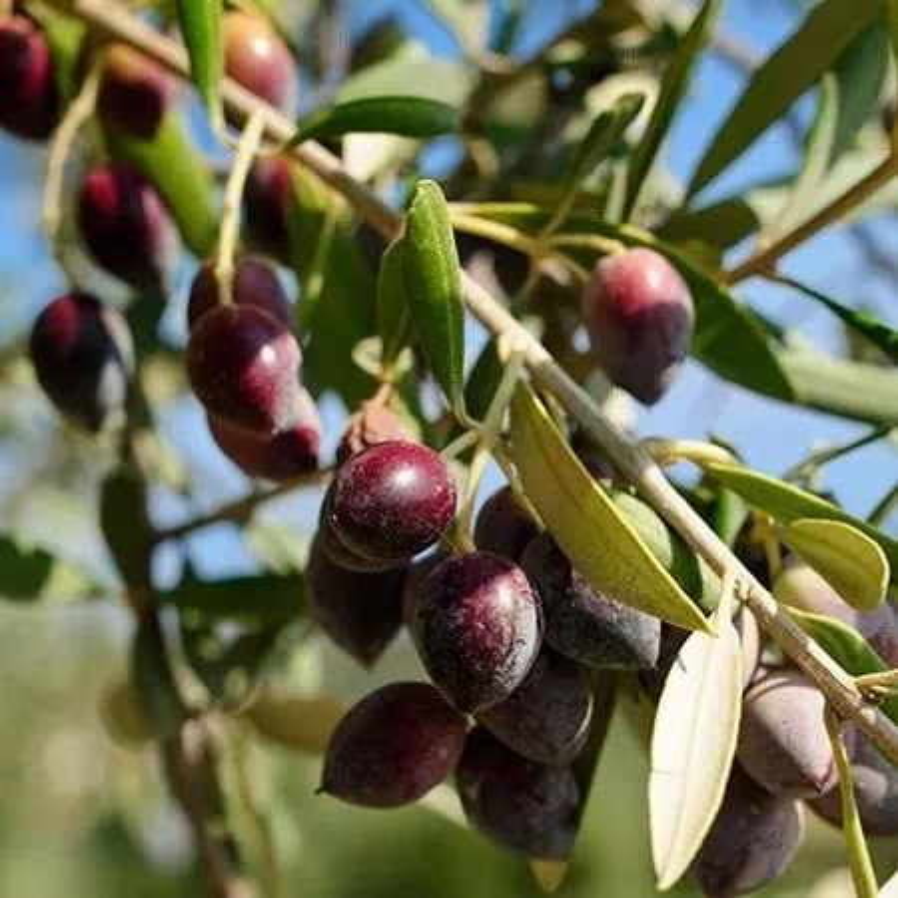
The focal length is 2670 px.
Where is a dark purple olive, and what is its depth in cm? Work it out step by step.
Pixel: (477, 629)
Opposite edges: (477, 553), (477, 711)
Size in pixels = 711 − 553 = 158 px
Actual size ≈ 1.9 cm
Depth = focal length × actual size ÷ size in pixels = 2670 × 1.9 ÷ 158 = 32.1 cm
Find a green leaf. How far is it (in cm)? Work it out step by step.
Pixel: (713, 300)
Opposite edges: (477, 204), (793, 392)
Size in pixels = √((793 − 477)² + (392 − 204)²) = 368 px
Actual size ≈ 5.6 cm
Depth = focal length × actual size ÷ size in pixels = 2670 × 5.6 ÷ 368 = 40.6 cm
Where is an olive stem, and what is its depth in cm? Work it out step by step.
Pixel: (60, 160)
Opposite edges: (68, 282), (94, 58)
Size in pixels = √((94 − 68)² + (282 − 58)²) = 226 px
Actual size ≈ 3.6 cm
Depth = focal length × actual size ÷ size in pixels = 2670 × 3.6 ÷ 226 = 42.5 cm
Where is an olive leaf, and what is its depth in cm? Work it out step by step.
Pixel: (693, 745)
Opposite edges: (665, 889), (721, 601)
Size in pixels = √((721 − 665)² + (889 − 601)²) = 293 px
Actual size ≈ 3.5 cm
Depth = focal length × actual size ÷ size in pixels = 2670 × 3.5 ÷ 293 = 31.9 cm
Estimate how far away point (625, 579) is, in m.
0.325
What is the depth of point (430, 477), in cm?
32.6
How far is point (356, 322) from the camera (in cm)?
42.1
